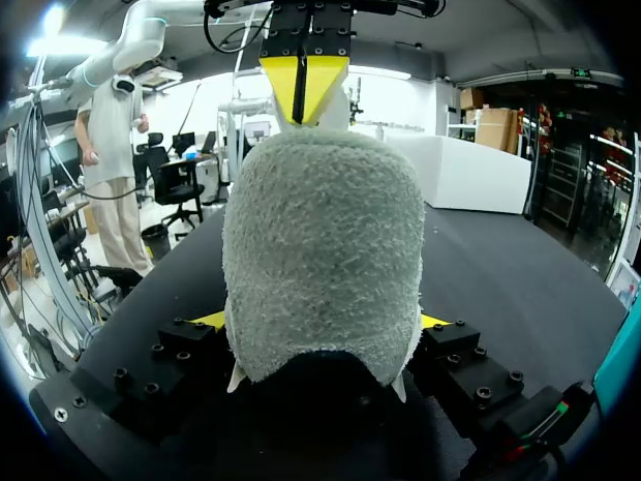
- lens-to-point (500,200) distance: 0.370 meters.
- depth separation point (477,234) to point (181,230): 1.694 meters.
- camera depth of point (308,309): 0.057 meters.
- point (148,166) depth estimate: 1.600 meters.
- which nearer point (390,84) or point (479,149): Point (479,149).
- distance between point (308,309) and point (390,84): 4.984 meters.
